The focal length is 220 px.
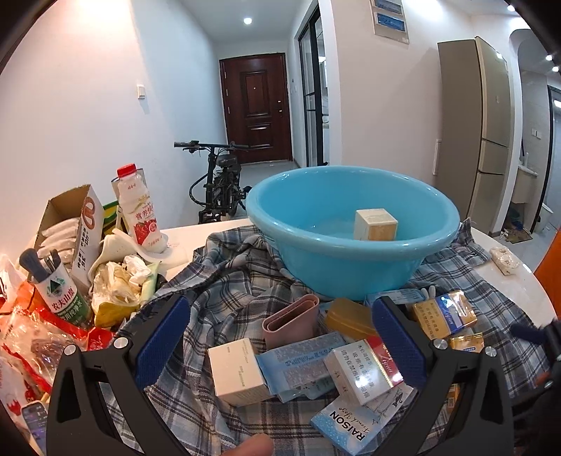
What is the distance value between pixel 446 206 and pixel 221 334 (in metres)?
0.331

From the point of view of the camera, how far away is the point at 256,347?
213 millimetres

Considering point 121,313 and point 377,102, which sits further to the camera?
point 377,102

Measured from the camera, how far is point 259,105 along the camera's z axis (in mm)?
3309

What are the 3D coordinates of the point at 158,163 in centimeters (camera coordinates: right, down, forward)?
(-78.4, -45.8, 118.5)

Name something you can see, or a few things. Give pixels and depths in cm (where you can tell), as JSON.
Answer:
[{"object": "green-labelled bottle", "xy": [61, 298]}, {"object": "milk bottle", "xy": [139, 214], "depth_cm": 33.6}, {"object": "light blue flat pack", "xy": [363, 417]}]

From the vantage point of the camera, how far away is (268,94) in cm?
321.9

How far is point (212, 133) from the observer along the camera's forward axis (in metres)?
2.535

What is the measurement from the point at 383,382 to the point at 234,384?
117 mm

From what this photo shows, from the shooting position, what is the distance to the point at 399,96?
1155 millimetres

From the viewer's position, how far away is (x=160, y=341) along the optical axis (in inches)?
2.81

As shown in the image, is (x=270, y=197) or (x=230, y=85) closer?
(x=270, y=197)

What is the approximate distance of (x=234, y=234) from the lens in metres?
0.386

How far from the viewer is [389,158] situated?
1.416 meters

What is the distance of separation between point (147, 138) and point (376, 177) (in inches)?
50.01

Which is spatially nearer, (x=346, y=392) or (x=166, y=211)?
(x=346, y=392)

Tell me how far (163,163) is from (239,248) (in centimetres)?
125.4

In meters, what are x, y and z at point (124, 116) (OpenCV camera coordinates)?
(-0.792, -0.599, 0.764)
